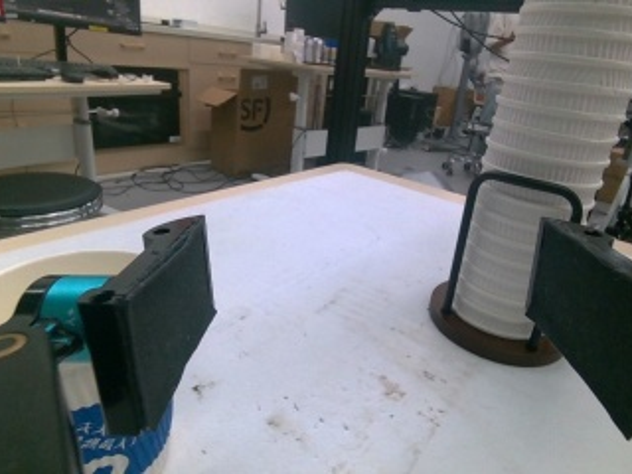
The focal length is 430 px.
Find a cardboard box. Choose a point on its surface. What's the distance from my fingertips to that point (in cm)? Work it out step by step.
Where the fingertips would meet: pixel (368, 265), depth ≈ 11.4 cm
Cardboard box: pixel (251, 113), depth ≈ 257.5 cm
Ahead = object depth − fingertip depth = 257.5 − 11.4 = 246.1 cm
Right of the fingertips ≈ -49.3 cm
Down from the fingertips ≈ -74.7 cm
Distance = √(ahead² + right² + down²) = √(246.1² + (-49.3)² + (-74.7)²) = 261.9 cm
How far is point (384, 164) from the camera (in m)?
3.402
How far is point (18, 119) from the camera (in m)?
1.846
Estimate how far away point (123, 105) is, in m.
2.414
